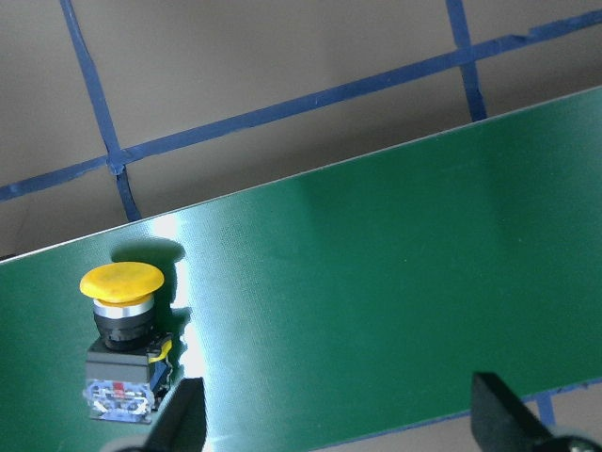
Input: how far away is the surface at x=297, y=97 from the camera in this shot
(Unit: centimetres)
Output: 28.7 centimetres
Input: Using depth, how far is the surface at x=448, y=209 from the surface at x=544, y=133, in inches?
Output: 2.4 inches
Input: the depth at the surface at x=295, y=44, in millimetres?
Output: 282 millimetres
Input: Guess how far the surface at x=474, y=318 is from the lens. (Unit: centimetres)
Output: 23.1 centimetres
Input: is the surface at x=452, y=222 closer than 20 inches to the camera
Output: yes
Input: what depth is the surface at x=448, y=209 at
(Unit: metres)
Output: 0.225 metres
